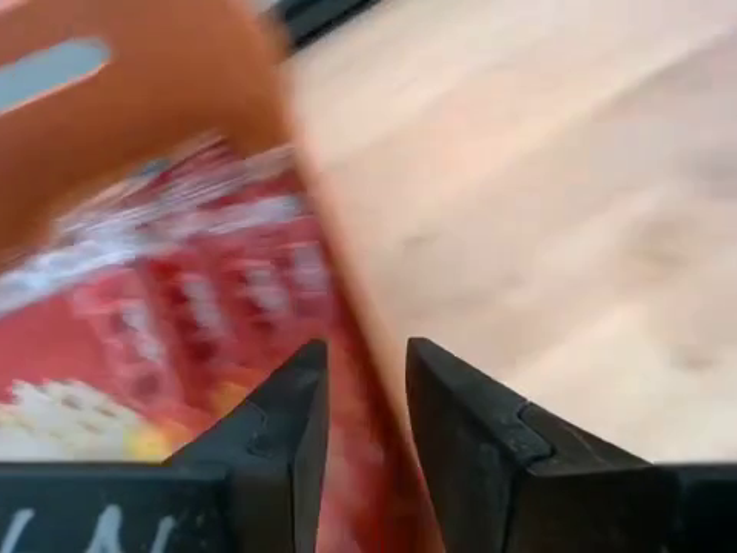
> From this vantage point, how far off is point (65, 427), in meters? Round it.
~0.15 meters
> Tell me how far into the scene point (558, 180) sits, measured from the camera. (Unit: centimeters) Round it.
~27 centimeters
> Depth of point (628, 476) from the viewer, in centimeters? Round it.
~4 centimeters
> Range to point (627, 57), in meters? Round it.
~0.28 meters
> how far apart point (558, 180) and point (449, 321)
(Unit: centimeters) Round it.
~9 centimeters
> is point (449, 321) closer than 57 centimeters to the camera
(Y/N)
Y
